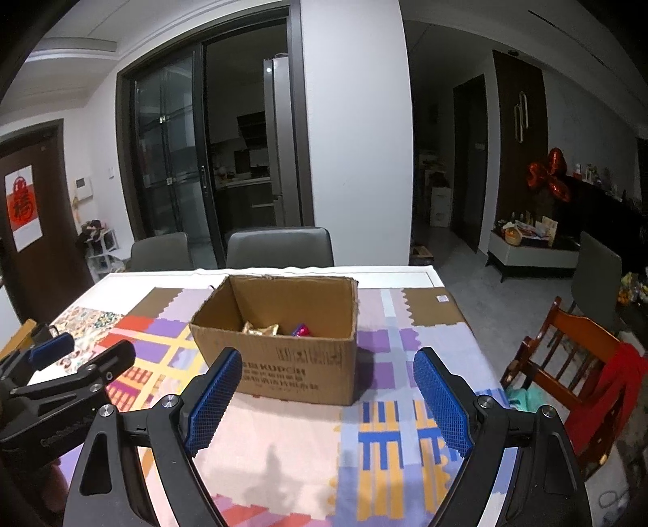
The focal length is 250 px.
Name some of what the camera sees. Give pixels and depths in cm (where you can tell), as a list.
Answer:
- open cardboard box (284, 365): 31.4 cm
- gold packet (261, 332)
- pink wrapper (302, 330)

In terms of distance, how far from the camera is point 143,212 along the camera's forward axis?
165.0 cm

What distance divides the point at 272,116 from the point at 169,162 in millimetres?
836

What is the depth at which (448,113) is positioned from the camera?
2.671m

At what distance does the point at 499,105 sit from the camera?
1.474 meters

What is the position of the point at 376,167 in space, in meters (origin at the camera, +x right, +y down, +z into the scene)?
(0.275, -0.634, 1.300)

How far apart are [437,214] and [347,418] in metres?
3.511

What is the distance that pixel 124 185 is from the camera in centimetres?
142.0

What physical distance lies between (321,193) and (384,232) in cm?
44.8

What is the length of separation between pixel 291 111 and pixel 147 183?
129.6 cm

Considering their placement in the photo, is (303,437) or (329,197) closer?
(303,437)

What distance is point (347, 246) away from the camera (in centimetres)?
155.4

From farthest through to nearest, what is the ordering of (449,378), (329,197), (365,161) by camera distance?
(329,197) > (365,161) > (449,378)

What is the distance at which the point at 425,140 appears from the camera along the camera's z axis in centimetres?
329.6

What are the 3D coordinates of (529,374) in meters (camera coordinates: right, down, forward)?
(0.518, 0.245, 0.450)

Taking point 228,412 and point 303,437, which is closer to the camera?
point 303,437

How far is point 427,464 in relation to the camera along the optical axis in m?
0.249

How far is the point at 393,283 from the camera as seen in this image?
68.0 cm
